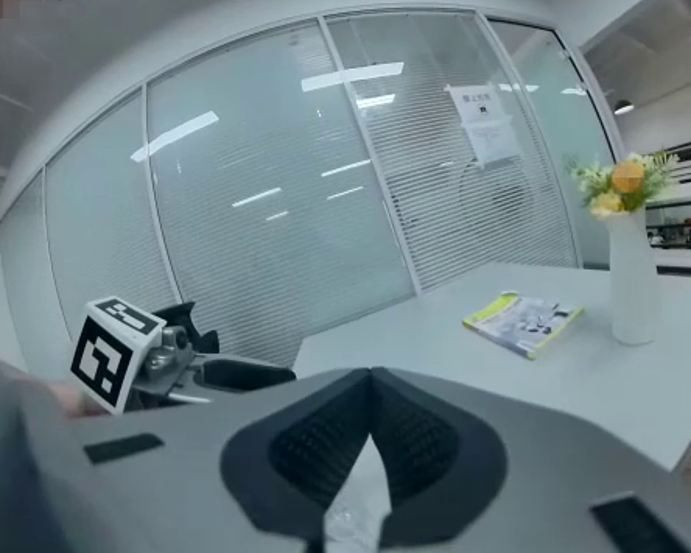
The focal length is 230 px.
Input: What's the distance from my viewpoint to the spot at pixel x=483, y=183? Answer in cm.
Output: 102.8
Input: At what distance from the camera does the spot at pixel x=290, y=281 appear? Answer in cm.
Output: 106.6
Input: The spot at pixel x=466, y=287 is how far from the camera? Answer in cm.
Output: 91.2
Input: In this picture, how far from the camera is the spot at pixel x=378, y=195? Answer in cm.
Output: 102.6
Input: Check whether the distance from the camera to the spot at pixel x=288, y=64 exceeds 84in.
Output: No.
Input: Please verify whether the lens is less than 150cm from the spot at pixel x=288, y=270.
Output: Yes.
